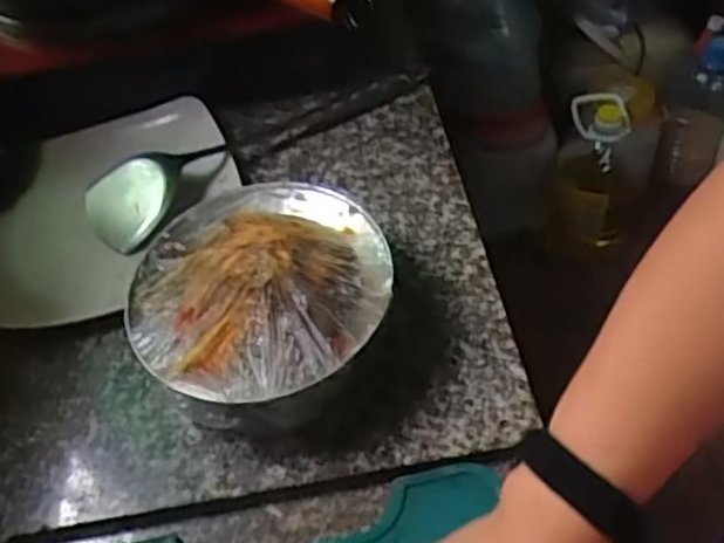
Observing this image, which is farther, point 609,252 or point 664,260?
point 609,252

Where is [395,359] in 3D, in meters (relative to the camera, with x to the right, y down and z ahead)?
(0.025, 0.066, 0.580)

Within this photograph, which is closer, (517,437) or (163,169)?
(517,437)

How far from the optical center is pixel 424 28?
1.31m

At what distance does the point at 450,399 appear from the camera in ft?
1.82

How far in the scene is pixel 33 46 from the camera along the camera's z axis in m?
0.76

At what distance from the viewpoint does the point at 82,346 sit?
62.2cm

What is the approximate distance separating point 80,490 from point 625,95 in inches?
53.31

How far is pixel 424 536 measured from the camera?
50.4 centimetres

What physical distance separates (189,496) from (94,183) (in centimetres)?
33.1

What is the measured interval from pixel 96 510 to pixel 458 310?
299 mm

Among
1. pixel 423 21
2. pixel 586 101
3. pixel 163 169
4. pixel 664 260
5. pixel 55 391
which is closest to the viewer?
pixel 664 260

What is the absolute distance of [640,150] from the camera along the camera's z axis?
152.1cm

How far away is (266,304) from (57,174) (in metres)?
0.34

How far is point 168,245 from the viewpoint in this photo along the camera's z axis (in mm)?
591

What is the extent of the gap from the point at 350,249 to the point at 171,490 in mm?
211

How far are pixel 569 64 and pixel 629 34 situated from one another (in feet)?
0.61

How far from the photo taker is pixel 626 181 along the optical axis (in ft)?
5.07

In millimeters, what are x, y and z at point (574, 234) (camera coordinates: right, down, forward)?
(440, -76, 1608)

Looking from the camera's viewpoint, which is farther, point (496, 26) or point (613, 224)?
point (613, 224)

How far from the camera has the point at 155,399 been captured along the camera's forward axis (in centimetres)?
58.0

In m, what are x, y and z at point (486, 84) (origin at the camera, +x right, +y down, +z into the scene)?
(0.228, -0.341, 1.416)

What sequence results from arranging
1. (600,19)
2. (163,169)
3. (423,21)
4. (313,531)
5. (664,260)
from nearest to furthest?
(664,260) < (313,531) < (163,169) < (423,21) < (600,19)
